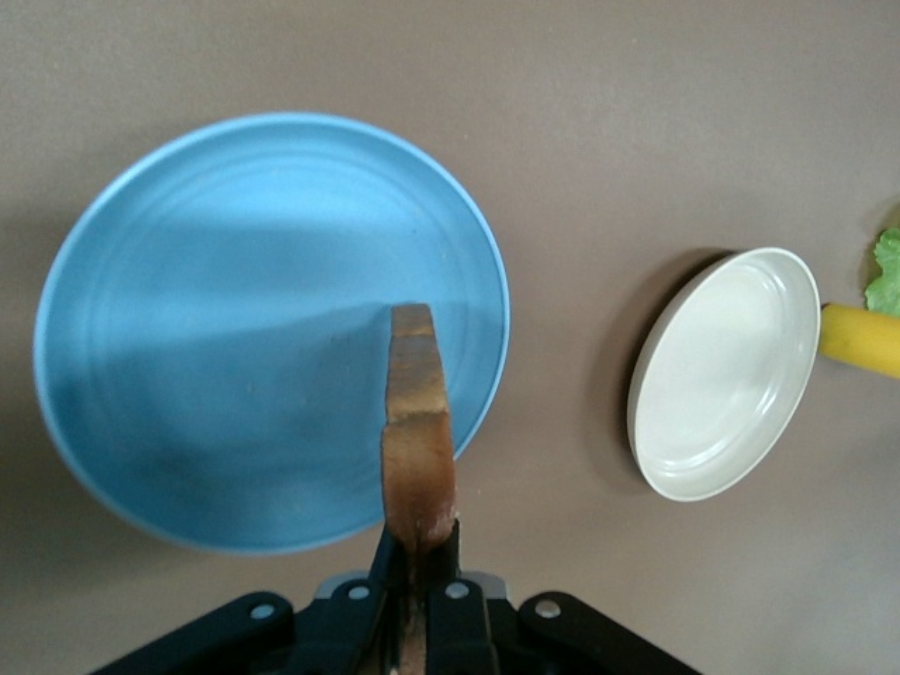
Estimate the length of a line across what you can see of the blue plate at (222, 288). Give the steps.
Actual size ≈ 19.6 cm
Edge pixels: (86, 485), (452, 177)
Apparent size = √((452 - 86)² + (485 - 177)²) = 478 px
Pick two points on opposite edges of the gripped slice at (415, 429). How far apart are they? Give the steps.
Actual size ≈ 1.7 cm
Edge pixels: (383, 430), (450, 428)
Apparent size = √((450 - 383)² + (430 - 428)²) = 67 px
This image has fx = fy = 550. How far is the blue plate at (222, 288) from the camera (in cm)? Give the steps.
Distance = focal length × actual size / apparent size = 550 × 19.6 / 478 = 22.6 cm
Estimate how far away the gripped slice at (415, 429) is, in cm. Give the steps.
Distance = focal length × actual size / apparent size = 550 × 1.7 / 67 = 14.0 cm
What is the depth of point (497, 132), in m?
0.276
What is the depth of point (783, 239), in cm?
41.8
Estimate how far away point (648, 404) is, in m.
0.392
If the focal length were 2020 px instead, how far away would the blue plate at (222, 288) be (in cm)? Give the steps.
Distance = focal length × actual size / apparent size = 2020 × 19.6 / 478 = 82.8 cm
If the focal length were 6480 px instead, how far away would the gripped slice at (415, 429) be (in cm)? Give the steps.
Distance = focal length × actual size / apparent size = 6480 × 1.7 / 67 = 164.4 cm
